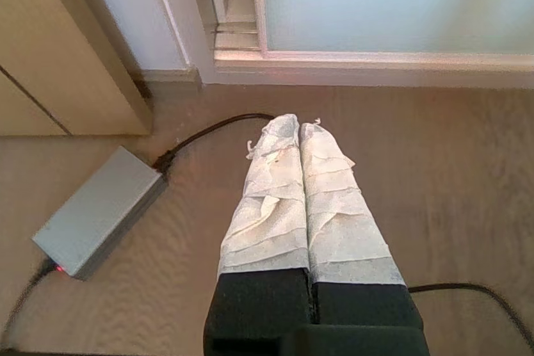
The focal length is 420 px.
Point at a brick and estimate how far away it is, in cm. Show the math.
Position in the image: (100, 209)
Edge pixels: (55, 263), (145, 163)
Span in the image = sqrt((145 - 55)^2 + (263 - 163)^2) = 135 px
True span: about 20.7 cm
Distance = focal length * true span / span in the image = 420 * 20.7 / 135 = 64.4 cm
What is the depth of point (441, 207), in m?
0.72
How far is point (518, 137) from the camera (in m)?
0.76
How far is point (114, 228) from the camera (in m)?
0.68
